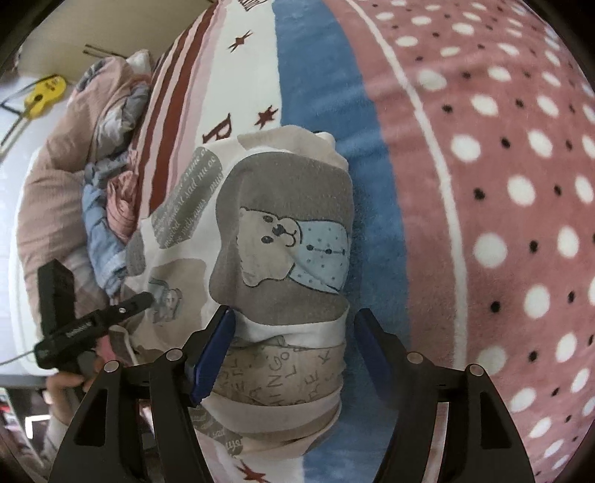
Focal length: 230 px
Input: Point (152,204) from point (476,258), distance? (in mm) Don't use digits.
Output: Four hundred fifteen millimetres
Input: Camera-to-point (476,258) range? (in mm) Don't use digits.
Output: Ninety-one millimetres
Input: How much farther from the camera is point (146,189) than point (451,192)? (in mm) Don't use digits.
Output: Two hundred fifty-seven millimetres
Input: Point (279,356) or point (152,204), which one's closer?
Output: Point (279,356)
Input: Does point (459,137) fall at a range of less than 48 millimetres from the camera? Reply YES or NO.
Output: NO
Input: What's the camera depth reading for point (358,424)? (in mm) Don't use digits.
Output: One hundred eighteen millimetres
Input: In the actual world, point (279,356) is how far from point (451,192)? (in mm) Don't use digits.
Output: One hundred twenty-five millimetres
